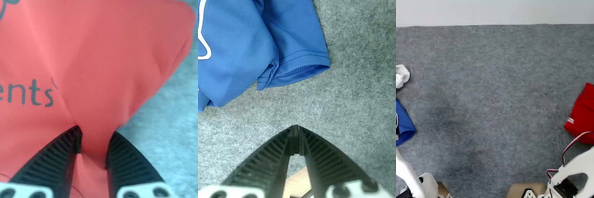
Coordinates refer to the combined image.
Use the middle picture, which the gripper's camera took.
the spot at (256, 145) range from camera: 25 cm
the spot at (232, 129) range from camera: 24 cm
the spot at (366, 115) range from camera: 22 cm
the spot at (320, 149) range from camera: 10 cm
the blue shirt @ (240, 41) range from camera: 17 cm
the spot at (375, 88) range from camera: 21 cm
